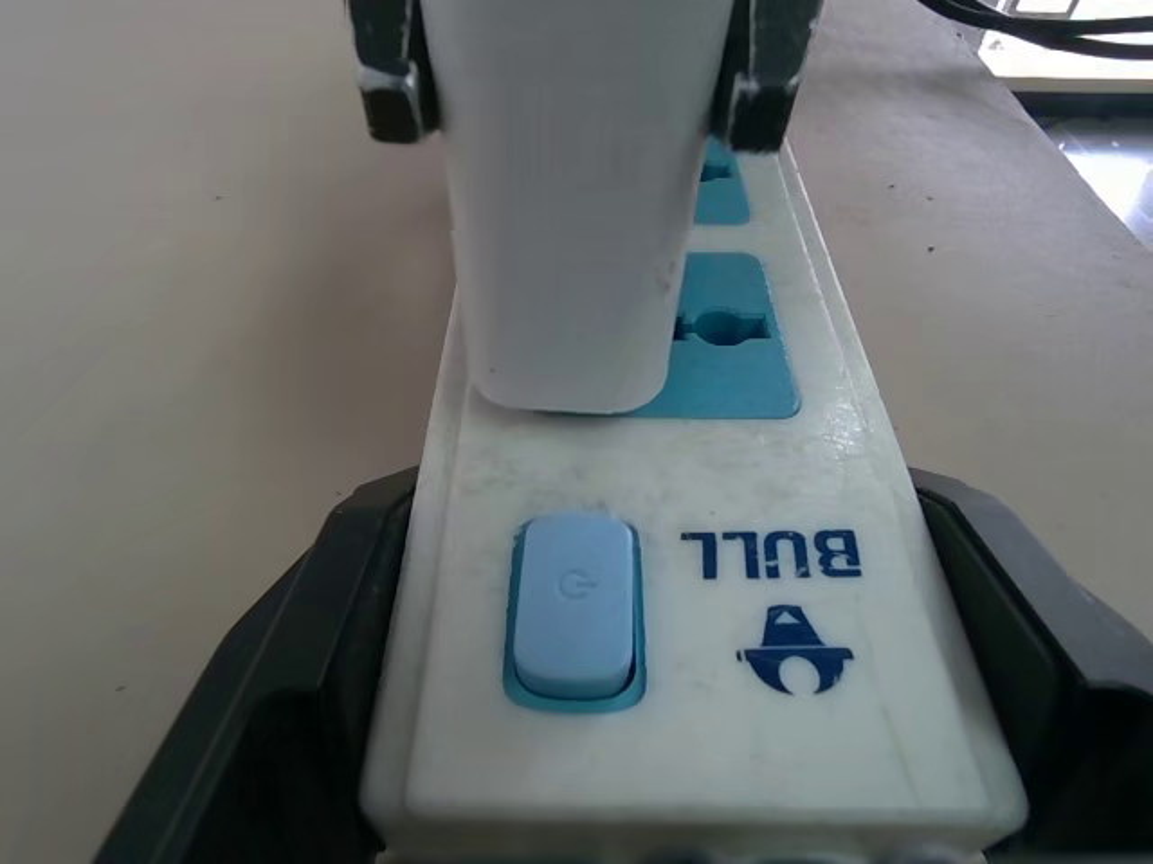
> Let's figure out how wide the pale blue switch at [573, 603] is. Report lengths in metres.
Something like 0.012 m.
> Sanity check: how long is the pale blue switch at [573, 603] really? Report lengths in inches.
My estimate is 0.7 in.
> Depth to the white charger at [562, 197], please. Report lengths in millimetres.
It's about 64 mm away.
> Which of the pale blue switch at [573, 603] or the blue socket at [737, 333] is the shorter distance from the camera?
The pale blue switch, by the look of it.
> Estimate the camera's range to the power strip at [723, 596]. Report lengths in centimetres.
Depth: 7.4 cm.
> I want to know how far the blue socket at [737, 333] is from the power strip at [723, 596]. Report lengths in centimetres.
Looks like 4.4 cm.
